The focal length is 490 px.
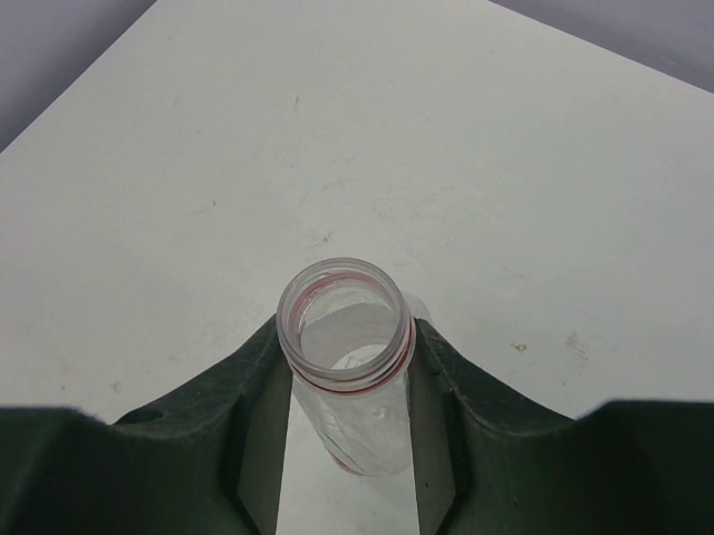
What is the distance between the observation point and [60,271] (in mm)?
371

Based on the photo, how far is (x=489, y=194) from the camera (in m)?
0.377

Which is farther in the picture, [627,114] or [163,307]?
[627,114]

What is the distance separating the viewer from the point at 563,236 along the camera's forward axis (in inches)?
14.21

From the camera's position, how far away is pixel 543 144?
0.391 m

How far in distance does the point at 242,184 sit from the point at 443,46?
22.0 centimetres

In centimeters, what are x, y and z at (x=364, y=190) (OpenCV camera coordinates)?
(0.6, -6.1, 38.4)

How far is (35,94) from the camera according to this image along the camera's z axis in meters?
0.427

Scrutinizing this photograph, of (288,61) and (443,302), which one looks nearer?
(443,302)

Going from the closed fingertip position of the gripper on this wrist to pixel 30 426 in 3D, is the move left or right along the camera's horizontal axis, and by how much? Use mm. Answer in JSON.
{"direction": "left", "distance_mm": 20}

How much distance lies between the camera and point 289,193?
1.267 ft

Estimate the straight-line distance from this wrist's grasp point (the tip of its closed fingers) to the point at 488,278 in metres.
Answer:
0.226

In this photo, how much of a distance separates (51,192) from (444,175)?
0.322 meters

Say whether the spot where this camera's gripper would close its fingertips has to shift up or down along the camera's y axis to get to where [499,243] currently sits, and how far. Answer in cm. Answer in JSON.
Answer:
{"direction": "up", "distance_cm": 3.6}

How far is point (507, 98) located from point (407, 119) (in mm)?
87

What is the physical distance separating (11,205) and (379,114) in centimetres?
31.3

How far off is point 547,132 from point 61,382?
1.365ft

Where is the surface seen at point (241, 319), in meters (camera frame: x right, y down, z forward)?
(-0.083, 0.037, 0.350)

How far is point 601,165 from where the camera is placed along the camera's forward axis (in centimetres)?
38.1

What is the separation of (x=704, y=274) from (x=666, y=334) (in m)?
0.057

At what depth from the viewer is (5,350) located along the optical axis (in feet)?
1.148

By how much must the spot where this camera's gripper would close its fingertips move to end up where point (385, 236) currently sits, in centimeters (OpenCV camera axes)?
(2.4, -4.1, 21.9)

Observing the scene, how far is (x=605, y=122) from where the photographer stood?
0.396 metres

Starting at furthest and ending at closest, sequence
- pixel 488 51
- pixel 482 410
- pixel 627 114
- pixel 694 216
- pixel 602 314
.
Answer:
pixel 488 51, pixel 627 114, pixel 694 216, pixel 602 314, pixel 482 410

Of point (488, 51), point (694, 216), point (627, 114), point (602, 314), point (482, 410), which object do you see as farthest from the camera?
point (488, 51)

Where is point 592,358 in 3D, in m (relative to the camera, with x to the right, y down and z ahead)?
(0.161, 0.062, 0.328)

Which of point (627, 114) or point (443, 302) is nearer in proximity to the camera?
point (443, 302)
